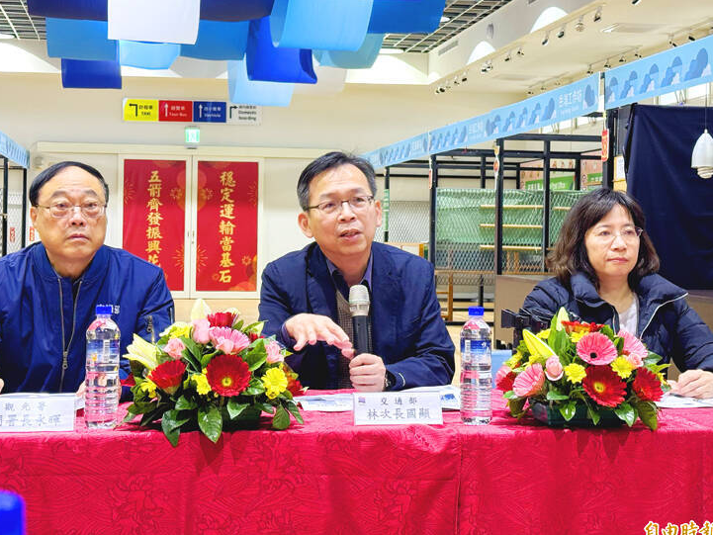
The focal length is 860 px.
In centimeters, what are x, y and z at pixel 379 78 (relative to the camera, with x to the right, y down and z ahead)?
(37, -307, 1396)

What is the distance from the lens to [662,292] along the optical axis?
2.78m

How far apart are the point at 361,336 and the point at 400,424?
0.33m

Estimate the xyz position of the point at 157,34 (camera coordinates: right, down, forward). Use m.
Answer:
(-1.06, -1.24, 4.56)

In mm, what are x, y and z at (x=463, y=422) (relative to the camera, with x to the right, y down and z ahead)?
(231, 336, 1867)

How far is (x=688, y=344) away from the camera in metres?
2.71

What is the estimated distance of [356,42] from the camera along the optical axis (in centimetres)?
521

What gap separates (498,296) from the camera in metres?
7.99

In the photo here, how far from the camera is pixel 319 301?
2.51 metres

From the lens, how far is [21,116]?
14.1 m

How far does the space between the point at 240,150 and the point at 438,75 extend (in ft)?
11.8

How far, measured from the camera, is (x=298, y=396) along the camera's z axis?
1988 mm

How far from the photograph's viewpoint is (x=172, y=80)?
1415 cm

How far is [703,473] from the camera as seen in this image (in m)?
1.82

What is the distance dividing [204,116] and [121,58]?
858cm

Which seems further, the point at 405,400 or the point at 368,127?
the point at 368,127

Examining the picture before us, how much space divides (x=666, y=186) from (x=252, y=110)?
10.1m

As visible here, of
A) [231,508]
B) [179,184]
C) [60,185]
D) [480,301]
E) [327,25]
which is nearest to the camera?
[231,508]

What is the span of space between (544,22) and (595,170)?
455cm

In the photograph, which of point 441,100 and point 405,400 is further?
point 441,100

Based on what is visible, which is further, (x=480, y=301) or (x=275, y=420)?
(x=480, y=301)

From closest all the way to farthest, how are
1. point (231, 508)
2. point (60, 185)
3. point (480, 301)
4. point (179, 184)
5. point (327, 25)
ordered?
point (231, 508) < point (60, 185) < point (327, 25) < point (480, 301) < point (179, 184)

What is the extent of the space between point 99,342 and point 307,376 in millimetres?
797
